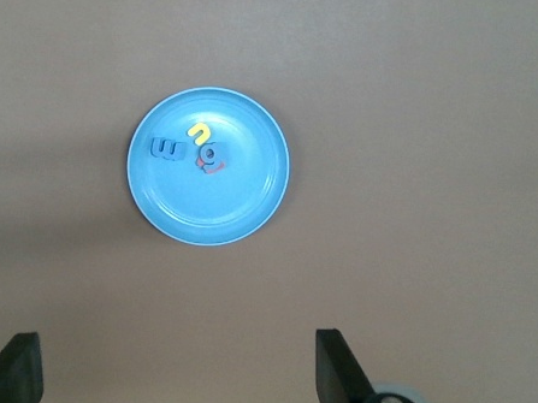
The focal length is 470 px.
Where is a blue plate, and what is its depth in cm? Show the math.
Pixel: (210, 153)
Edges: (128, 166), (288, 166)
Apparent span = 288 - 128 = 160 px
Physical span ~ 19.7 cm
Depth = focal length * physical span / apparent span = 470 * 19.7 / 160 = 57.9 cm
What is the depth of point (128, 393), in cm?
65.0
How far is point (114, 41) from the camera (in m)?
0.561
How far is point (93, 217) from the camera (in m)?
0.600
